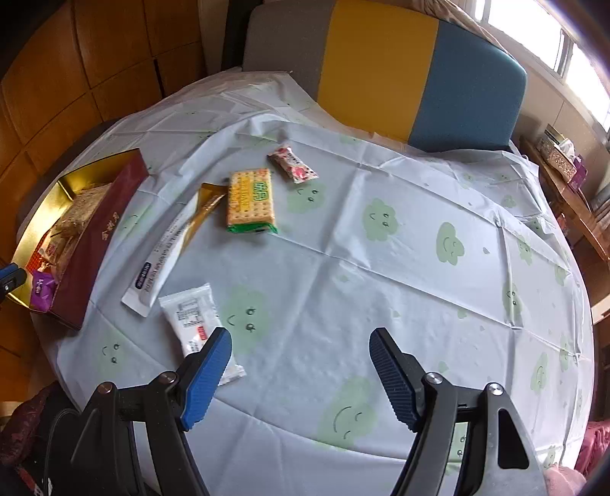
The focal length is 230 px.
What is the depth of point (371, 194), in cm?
28.2
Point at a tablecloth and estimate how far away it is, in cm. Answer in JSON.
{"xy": [382, 267], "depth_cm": 23.0}
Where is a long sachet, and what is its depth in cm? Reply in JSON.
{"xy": [170, 244], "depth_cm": 21.3}
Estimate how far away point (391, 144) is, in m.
0.674
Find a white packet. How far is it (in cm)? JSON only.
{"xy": [194, 324], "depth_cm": 17.8}
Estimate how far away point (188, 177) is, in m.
0.293
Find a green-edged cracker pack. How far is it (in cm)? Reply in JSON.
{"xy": [249, 202], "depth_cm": 24.0}
